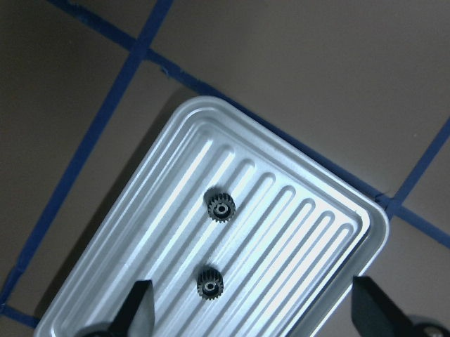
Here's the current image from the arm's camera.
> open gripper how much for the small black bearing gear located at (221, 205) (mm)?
21 millimetres wide.
